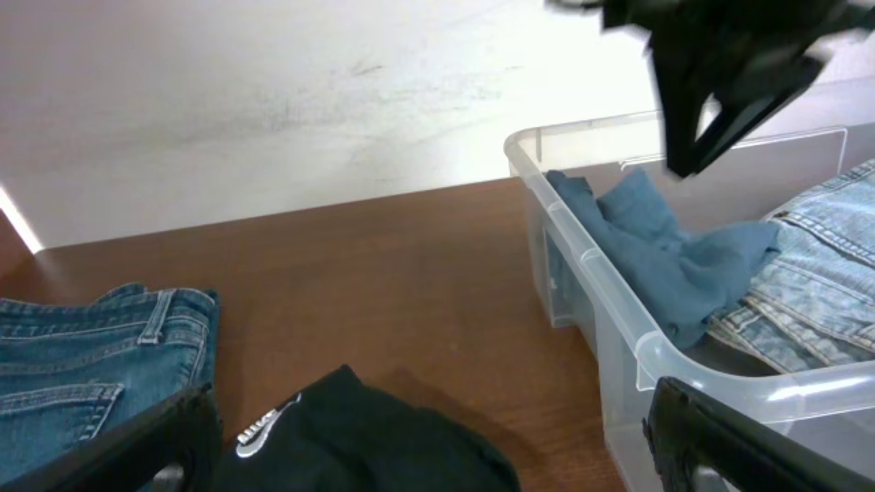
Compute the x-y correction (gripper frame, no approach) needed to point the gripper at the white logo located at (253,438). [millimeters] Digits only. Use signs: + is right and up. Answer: -97, -121
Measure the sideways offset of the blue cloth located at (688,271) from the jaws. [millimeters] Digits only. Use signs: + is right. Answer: +164
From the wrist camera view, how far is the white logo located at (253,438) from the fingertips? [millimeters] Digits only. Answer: 181
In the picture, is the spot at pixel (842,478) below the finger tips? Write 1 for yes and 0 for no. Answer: 1
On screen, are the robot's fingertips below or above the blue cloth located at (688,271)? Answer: below
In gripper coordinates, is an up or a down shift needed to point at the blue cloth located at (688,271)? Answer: down
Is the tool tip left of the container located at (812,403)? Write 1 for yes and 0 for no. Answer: 1
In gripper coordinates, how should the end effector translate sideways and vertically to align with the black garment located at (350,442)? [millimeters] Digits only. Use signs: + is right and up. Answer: -47, -126
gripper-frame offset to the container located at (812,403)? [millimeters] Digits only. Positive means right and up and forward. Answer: +108, -23, +23
